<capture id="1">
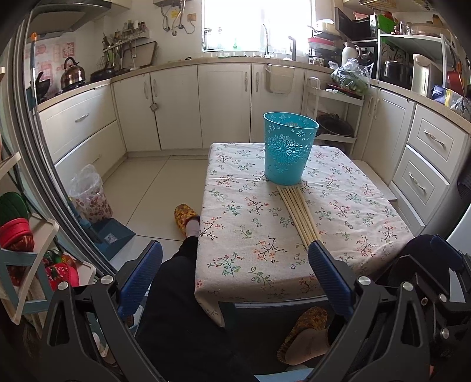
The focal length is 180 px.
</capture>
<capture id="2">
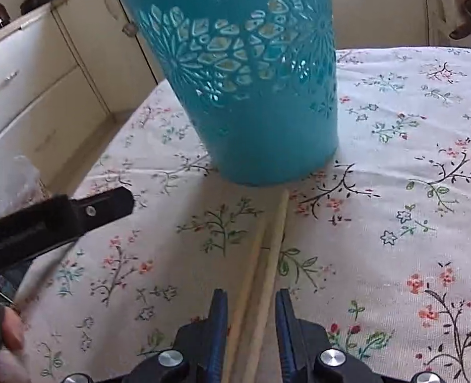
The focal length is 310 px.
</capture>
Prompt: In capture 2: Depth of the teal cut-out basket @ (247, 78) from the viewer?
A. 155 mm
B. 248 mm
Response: A. 155 mm

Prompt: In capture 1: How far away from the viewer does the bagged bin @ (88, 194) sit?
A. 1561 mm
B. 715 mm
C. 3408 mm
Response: B. 715 mm

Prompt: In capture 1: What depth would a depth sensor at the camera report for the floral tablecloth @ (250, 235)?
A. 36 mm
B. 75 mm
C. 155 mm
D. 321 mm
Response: D. 321 mm

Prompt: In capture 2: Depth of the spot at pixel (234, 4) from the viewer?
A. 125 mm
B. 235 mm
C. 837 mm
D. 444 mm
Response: A. 125 mm

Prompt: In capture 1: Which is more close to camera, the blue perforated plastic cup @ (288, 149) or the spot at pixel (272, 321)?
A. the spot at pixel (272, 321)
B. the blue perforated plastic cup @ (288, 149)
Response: B. the blue perforated plastic cup @ (288, 149)

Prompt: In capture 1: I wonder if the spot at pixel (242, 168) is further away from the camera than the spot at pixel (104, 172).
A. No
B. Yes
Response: A. No

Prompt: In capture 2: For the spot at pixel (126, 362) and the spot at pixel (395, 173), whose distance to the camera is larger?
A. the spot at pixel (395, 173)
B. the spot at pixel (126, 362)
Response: A. the spot at pixel (395, 173)

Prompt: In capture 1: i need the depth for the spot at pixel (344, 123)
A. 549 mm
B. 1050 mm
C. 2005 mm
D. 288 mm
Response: B. 1050 mm

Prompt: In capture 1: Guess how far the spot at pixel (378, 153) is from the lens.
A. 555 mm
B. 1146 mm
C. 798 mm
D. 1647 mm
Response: C. 798 mm

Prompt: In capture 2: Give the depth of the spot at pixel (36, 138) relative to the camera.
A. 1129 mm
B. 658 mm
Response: A. 1129 mm

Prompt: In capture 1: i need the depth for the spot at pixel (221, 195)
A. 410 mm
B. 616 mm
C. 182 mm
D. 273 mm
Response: A. 410 mm

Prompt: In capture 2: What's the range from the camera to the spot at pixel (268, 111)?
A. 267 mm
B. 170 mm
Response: B. 170 mm

